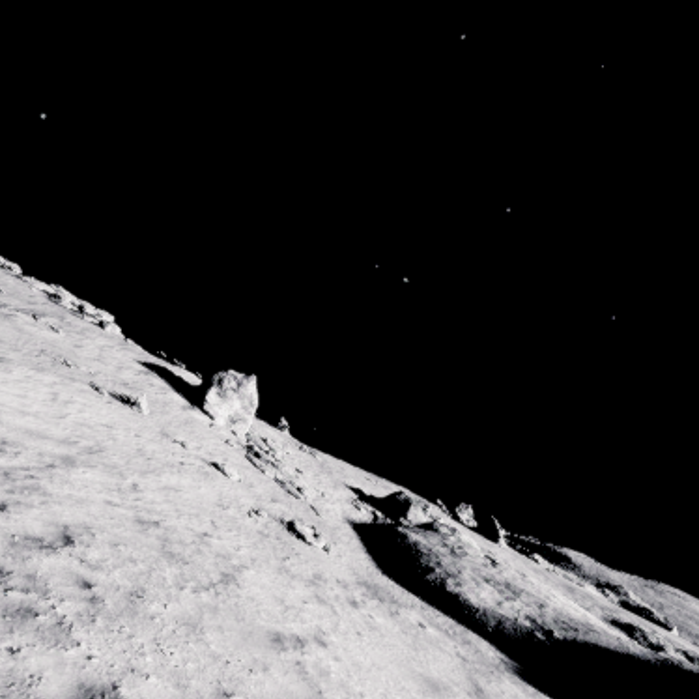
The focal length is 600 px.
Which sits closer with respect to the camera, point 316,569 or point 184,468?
point 316,569

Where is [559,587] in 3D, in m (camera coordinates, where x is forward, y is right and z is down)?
(52.50, 18.36, 21.37)

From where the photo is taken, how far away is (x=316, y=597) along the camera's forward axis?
1212 centimetres

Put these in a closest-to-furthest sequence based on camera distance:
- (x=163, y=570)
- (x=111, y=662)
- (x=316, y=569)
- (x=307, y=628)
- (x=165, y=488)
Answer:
(x=111, y=662)
(x=163, y=570)
(x=307, y=628)
(x=165, y=488)
(x=316, y=569)

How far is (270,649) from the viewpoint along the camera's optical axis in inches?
281

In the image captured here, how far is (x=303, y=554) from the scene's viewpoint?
1660cm

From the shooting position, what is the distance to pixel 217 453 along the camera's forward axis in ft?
78.3

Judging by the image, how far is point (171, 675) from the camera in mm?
5053

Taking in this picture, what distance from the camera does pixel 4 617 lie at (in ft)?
14.9

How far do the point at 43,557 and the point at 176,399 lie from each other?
2295 centimetres

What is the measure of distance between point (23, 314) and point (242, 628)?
83.5 feet

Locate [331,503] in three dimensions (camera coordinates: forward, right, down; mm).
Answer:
(29955, -968, 8095)

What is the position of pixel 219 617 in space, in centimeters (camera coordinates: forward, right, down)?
(735, -171, 356)

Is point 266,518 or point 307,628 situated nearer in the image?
point 307,628

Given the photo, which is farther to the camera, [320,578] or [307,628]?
[320,578]

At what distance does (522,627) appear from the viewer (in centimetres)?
2143

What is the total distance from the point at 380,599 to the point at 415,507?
21254 mm

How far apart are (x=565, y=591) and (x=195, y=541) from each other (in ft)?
161

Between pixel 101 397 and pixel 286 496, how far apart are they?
8.73 meters

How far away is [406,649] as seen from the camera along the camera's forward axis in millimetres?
11955

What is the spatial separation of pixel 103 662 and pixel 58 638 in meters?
0.45

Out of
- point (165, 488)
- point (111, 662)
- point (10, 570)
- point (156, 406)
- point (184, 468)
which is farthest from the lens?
point (156, 406)

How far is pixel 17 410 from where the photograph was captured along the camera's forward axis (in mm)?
13695
